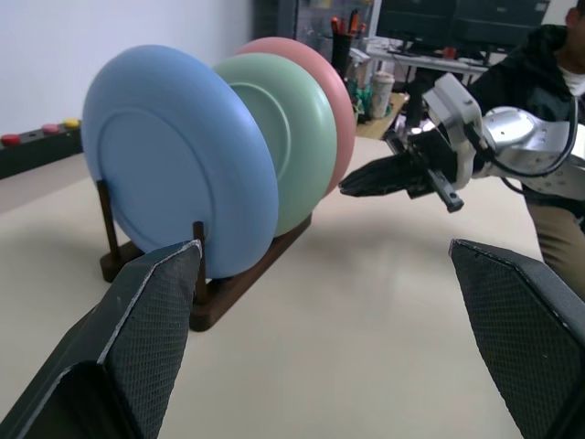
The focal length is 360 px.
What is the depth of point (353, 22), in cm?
120.4
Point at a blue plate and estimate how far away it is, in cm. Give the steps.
Location: (175, 145)
Opposite edges: (121, 54), (241, 271)
Apparent span = √((241 − 121)² + (271 − 54)²) = 248 px
True span ≈ 16.7 cm
Depth = focal length × true span ÷ apparent span = 360 × 16.7 ÷ 248 = 24.2 cm
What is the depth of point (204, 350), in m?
0.26
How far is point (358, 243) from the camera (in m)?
0.40
